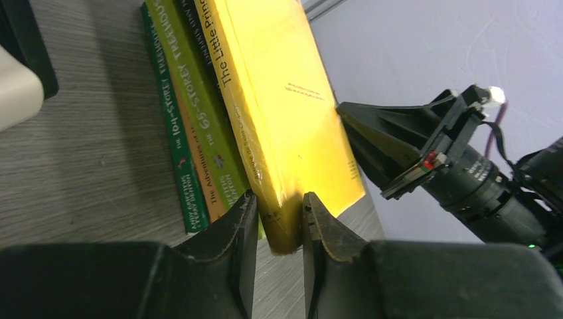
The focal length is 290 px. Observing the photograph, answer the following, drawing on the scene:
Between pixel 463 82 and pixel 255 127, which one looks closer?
pixel 255 127

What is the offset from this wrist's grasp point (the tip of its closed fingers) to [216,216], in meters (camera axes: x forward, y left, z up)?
(0.045, 0.041, -0.020)

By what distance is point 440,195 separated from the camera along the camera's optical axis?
10.15 inches

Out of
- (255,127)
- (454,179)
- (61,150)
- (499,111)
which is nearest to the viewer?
(255,127)

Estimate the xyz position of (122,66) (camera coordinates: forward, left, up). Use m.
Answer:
(0.205, 0.115, 0.068)

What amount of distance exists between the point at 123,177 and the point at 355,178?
174 millimetres

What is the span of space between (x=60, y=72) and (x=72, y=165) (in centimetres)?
5.8

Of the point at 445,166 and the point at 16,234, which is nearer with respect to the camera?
the point at 16,234

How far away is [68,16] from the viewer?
0.605 feet

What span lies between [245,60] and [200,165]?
8.8cm

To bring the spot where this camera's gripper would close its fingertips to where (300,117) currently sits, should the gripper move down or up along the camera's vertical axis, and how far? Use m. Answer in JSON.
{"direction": "up", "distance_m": 0.045}

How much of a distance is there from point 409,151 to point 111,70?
229 mm

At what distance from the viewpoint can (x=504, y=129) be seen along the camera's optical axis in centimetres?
46.3

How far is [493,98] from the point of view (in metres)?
0.29

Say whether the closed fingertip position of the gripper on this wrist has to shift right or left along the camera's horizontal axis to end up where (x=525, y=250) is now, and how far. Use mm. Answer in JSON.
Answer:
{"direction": "right", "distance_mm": 31}

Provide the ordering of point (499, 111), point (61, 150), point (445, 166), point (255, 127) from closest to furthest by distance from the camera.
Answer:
point (255, 127) → point (61, 150) → point (445, 166) → point (499, 111)

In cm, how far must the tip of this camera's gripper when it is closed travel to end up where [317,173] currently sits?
3.9

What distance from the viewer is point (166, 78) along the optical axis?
0.22 metres

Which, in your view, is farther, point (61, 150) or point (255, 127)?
point (61, 150)

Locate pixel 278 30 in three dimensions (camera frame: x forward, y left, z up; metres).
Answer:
(0.186, 0.002, 0.085)

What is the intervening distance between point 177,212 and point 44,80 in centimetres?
11.1

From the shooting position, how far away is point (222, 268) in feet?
0.22

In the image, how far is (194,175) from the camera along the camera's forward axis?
20.3 cm

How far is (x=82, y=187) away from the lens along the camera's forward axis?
6.37 inches

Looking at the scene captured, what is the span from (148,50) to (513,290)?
26.0cm

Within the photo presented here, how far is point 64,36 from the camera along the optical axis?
178 mm

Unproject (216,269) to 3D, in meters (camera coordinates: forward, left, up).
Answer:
(0.060, 0.014, -0.023)
